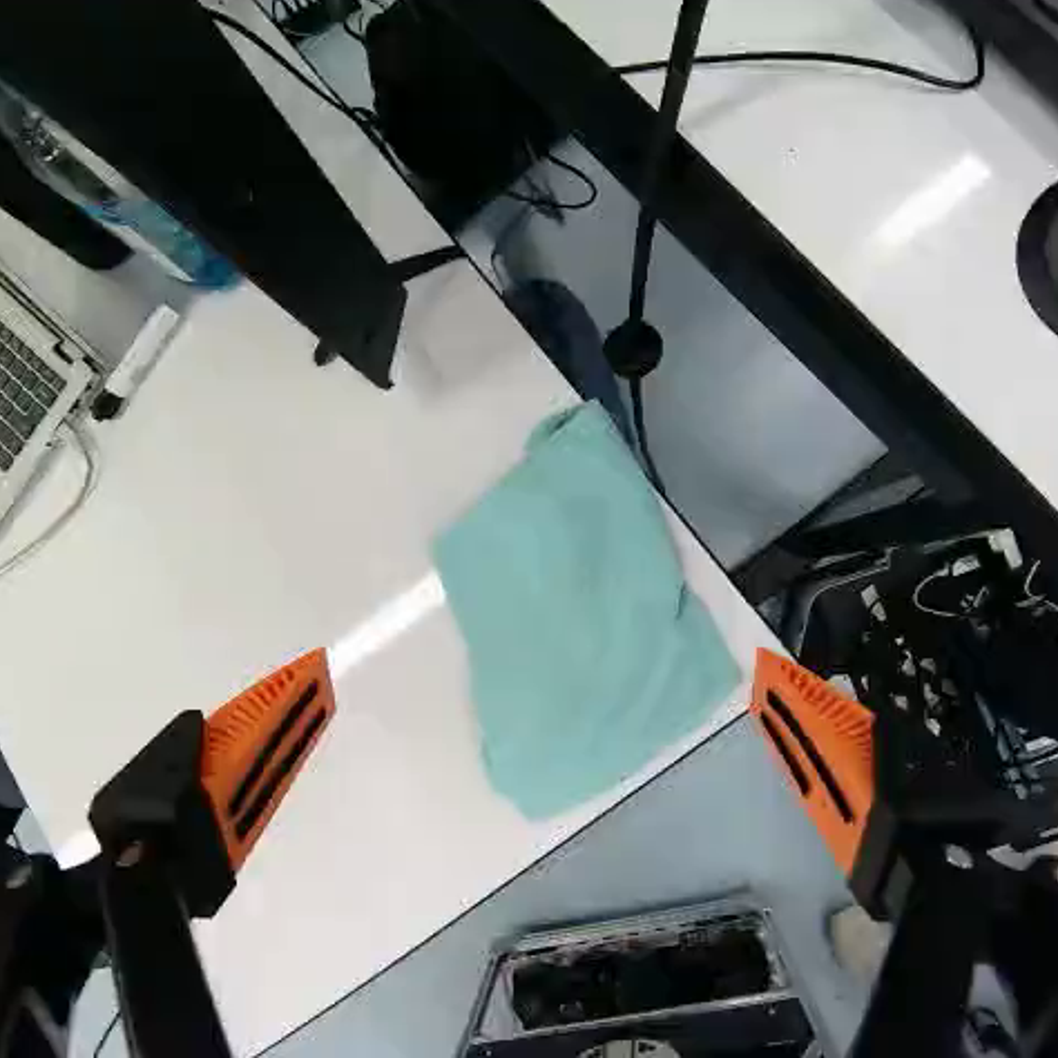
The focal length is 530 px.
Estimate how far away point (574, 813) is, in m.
0.383
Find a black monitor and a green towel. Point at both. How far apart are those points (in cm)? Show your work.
Black monitor: at (128, 65), depth ≈ 17.4 cm
Green towel: at (599, 661), depth ≈ 36.3 cm
Offset in the image plane ≈ 30.3 cm
Depth offset = 36.3 - 17.4 = 18.9 cm
Total distance = √(offset in the image plane² + depth offset²) = √(30.3² + 18.9²) = 35.7 cm
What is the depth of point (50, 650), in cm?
45.9
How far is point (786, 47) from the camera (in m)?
0.242
